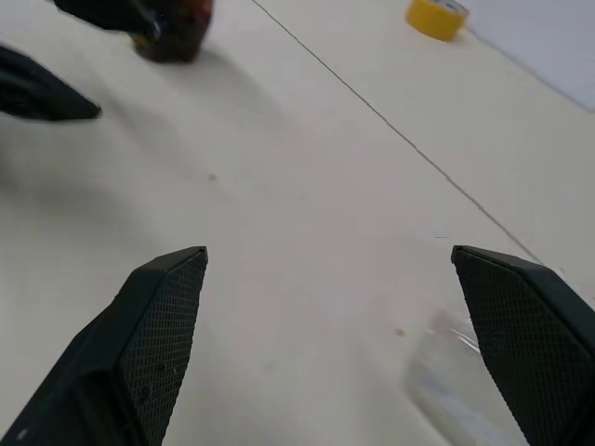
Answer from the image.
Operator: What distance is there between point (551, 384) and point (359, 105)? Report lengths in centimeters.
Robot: Roughly 32.3cm in a straight line.
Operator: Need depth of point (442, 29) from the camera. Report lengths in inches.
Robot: Depth: 20.8in.
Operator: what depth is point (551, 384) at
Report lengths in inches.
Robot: 2.5in from the camera.
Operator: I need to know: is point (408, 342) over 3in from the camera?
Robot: yes
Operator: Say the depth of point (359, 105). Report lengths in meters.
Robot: The camera is 0.354m from point (359, 105).
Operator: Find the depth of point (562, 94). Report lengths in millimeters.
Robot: 534mm from the camera.
